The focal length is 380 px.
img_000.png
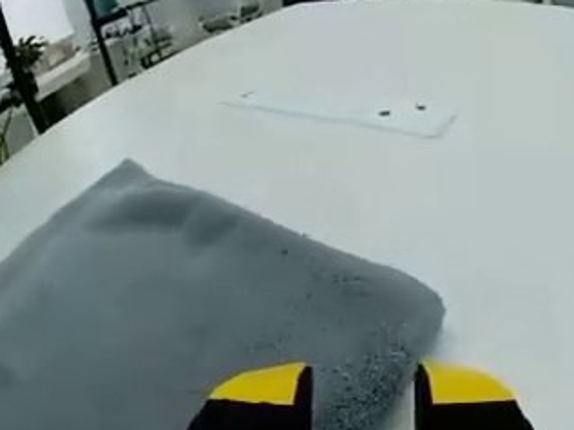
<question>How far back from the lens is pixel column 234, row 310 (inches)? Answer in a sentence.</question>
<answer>It's roughly 8.0 inches from the lens.</answer>
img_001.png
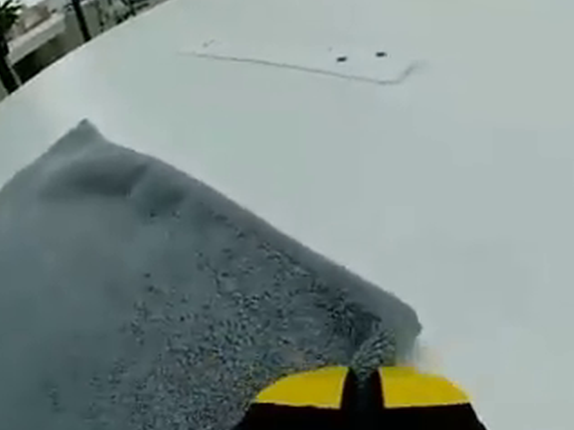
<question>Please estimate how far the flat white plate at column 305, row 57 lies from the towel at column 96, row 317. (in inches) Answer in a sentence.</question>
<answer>They're about 11.0 inches apart.</answer>
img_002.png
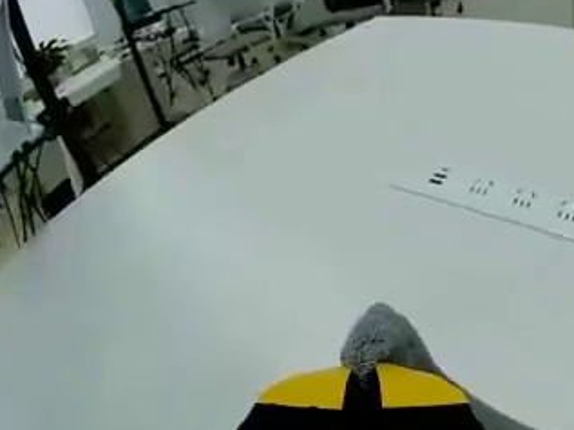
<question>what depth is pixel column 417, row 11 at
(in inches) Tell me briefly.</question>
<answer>92.2 inches, roughly.</answer>
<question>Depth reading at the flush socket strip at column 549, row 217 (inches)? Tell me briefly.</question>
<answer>Depth: 10.2 inches.</answer>
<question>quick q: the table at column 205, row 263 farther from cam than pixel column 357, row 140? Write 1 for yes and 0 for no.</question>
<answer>0</answer>
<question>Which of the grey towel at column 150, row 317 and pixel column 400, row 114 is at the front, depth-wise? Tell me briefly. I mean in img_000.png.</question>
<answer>Closer: the grey towel at column 150, row 317</answer>
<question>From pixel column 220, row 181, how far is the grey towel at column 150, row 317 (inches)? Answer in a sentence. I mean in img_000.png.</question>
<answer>The distance is about 5.4 inches.</answer>
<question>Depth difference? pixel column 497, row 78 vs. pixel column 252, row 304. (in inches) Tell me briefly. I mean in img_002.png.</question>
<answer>6.7 inches farther.</answer>
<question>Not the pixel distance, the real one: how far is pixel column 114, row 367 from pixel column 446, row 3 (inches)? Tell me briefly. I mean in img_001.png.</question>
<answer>Best guess: 19.2 inches.</answer>
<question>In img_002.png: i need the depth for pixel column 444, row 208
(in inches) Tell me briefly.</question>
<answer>12.2 inches, roughly.</answer>
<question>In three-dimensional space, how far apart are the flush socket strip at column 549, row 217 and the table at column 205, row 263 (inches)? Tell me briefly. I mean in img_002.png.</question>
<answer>Somewhere around 12.1 inches.</answer>
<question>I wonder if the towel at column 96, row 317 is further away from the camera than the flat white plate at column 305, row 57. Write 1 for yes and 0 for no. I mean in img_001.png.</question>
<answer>0</answer>
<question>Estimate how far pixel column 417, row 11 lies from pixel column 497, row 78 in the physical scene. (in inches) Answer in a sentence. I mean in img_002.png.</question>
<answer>It comes to 91.8 inches.</answer>
